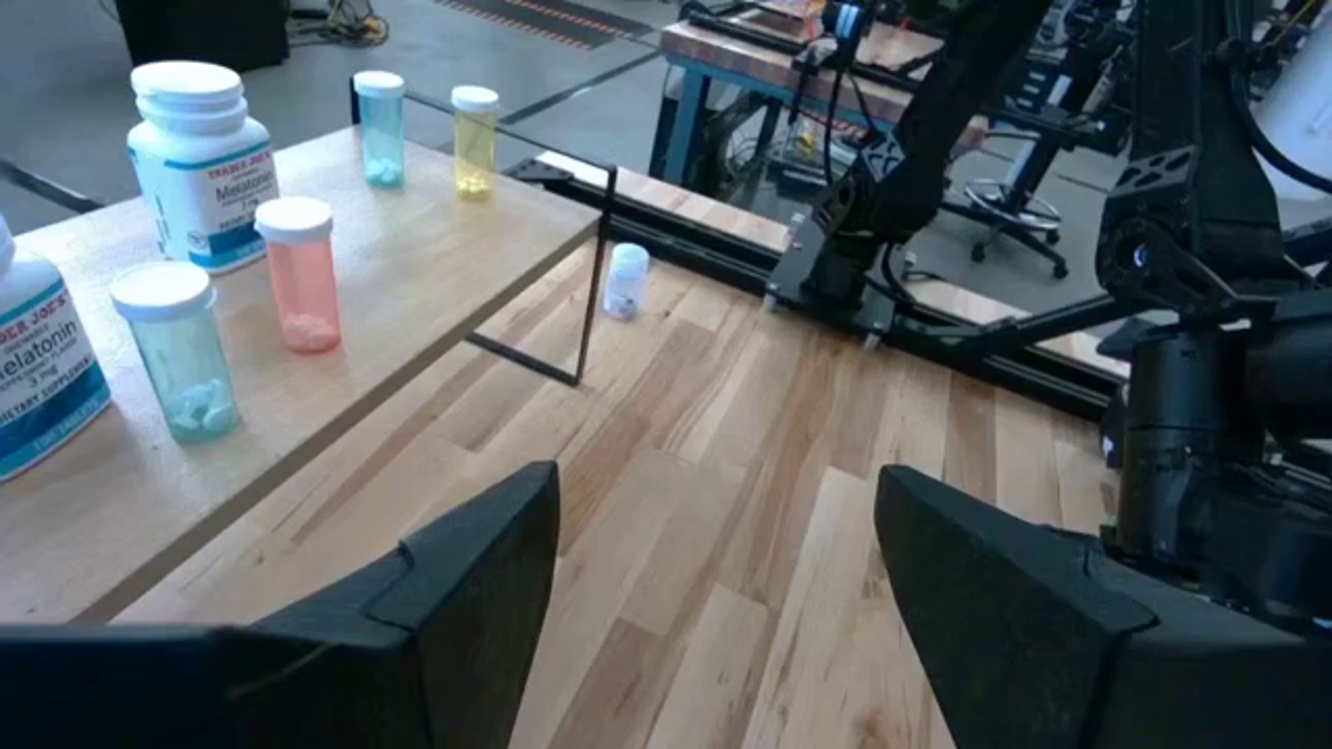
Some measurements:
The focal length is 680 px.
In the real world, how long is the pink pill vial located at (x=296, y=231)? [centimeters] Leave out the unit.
6.4
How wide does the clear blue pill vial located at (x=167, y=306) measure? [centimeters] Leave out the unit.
2.5
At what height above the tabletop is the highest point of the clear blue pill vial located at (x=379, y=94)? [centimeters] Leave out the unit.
20.7
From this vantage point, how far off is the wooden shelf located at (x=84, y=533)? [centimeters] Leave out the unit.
20.7
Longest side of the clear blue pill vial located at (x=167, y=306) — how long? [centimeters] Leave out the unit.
6.4
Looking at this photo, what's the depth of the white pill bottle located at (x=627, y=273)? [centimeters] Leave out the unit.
59.5
